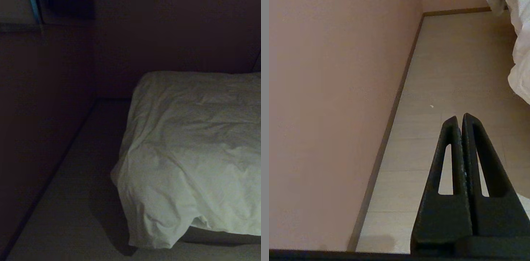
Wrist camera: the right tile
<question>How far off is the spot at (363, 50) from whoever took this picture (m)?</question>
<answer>About 0.945 m.</answer>
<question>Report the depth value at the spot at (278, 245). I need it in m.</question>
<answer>Estimated at 0.528 m.</answer>
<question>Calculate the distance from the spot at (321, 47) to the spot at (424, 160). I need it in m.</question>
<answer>Close to 0.580 m.</answer>
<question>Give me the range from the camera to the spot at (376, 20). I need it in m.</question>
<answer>1.084 m, roughly.</answer>
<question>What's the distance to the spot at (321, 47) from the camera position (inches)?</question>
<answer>Roughly 27.2 in.</answer>
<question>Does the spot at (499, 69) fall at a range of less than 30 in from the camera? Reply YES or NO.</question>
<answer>NO.</answer>
